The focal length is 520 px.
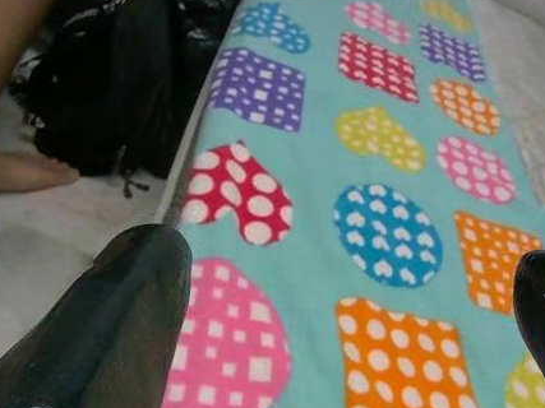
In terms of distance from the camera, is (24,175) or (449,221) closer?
(449,221)

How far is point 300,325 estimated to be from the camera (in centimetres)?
43.1

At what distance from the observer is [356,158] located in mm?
618

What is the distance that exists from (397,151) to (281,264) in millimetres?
272

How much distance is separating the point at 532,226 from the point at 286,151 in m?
0.344

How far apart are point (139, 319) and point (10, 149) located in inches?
40.32

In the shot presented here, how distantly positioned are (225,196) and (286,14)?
0.417m

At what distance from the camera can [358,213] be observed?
553mm

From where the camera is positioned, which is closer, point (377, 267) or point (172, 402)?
point (172, 402)

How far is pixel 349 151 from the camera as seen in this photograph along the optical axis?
0.623 metres

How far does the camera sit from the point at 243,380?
0.383 m

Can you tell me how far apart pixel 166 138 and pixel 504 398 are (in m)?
0.696

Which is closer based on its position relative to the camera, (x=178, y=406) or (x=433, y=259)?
(x=178, y=406)

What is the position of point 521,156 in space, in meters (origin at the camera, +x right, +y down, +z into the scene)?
(0.387, -0.075, 0.780)

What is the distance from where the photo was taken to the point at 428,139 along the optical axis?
0.705 m

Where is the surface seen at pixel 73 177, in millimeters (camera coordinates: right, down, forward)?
(-358, -46, 987)

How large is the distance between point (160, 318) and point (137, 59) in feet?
2.637

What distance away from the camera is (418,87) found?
79.6cm

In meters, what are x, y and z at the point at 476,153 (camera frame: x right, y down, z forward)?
(0.293, -0.073, 0.727)

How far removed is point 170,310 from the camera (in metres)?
0.091

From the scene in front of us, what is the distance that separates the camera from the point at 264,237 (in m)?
0.484

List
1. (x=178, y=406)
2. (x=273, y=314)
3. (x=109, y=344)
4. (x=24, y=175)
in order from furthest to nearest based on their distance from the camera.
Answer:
1. (x=24, y=175)
2. (x=273, y=314)
3. (x=178, y=406)
4. (x=109, y=344)

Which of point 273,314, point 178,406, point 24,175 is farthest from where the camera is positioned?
point 24,175
